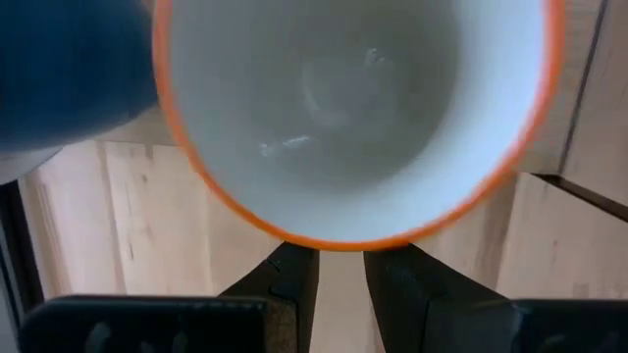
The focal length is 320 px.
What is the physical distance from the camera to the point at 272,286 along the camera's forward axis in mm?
62

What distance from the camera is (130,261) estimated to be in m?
0.281

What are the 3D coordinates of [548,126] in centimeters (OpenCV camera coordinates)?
(11.3, -2.6, 15.4)

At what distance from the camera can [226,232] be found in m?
0.255

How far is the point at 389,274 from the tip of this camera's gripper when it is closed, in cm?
3.2

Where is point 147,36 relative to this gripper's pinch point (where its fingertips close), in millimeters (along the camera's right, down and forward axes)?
(-95, -91, 50)

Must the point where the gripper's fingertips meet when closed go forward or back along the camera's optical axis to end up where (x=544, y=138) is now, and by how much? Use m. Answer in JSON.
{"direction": "forward", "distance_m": 0.046}

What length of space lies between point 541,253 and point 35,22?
0.926 feet

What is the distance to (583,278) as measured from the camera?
21.2 cm

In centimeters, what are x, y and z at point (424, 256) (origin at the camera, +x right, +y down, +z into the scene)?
(2.7, 1.9, 7.8)

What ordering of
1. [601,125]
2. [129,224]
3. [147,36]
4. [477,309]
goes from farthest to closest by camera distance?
[129,224] > [601,125] > [147,36] > [477,309]

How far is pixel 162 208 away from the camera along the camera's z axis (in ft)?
0.855

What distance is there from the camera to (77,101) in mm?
119

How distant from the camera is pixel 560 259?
21.1 centimetres

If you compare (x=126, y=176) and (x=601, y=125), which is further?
(x=126, y=176)

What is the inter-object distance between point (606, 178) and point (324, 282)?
0.199 m

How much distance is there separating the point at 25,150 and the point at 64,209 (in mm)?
204

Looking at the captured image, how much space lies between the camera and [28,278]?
0.302 metres

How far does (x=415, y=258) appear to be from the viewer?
0.250 feet

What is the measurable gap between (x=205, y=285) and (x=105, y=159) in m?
0.134

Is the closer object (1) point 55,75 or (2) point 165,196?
(1) point 55,75

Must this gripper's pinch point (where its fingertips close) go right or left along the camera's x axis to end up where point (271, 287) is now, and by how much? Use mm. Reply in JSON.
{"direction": "left", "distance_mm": 19}

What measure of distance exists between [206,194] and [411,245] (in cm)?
20.0

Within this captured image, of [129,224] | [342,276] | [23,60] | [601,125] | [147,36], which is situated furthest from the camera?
[129,224]

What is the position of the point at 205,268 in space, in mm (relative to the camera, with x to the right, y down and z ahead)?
(-94, 75, 268)

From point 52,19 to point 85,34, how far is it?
0.014m

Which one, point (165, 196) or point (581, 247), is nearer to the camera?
point (581, 247)
